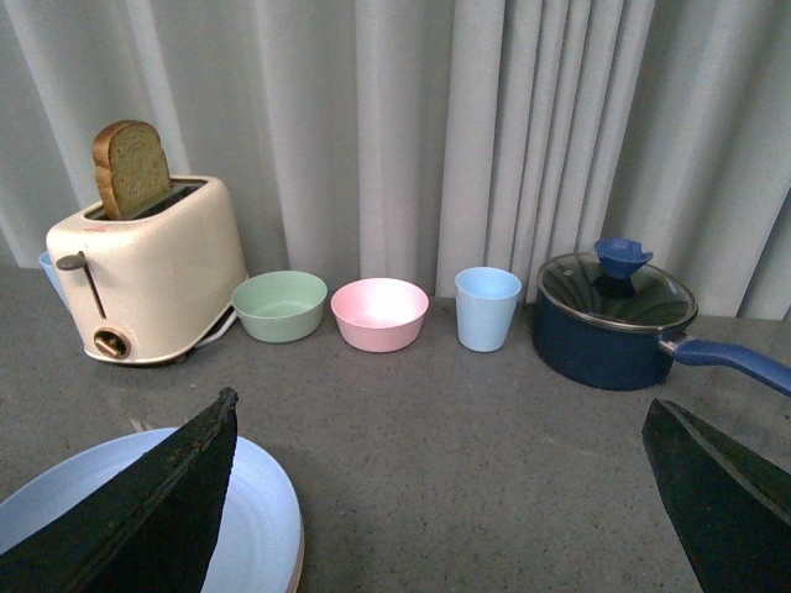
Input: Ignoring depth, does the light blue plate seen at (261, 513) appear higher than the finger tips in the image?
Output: No.
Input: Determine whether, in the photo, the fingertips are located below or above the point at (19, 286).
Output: The fingertips appear below the point at (19, 286) in the photo.
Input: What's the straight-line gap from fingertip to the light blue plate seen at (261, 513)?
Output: Around 32.1 centimetres to the light blue plate seen at (261, 513).
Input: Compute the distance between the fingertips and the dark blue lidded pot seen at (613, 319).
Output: That's about 44.6 centimetres.
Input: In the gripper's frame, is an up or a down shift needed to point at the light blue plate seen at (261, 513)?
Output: For pointing at the light blue plate seen at (261, 513), the required vertical shift in the gripper's frame is down.
